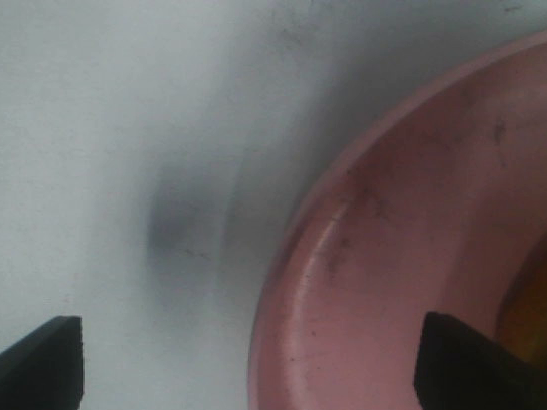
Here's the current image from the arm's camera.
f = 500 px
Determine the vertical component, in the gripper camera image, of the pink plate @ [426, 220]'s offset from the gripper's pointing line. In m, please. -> up by 0.013 meters
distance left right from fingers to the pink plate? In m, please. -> right by 0.060 meters
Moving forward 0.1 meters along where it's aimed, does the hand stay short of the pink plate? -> nope
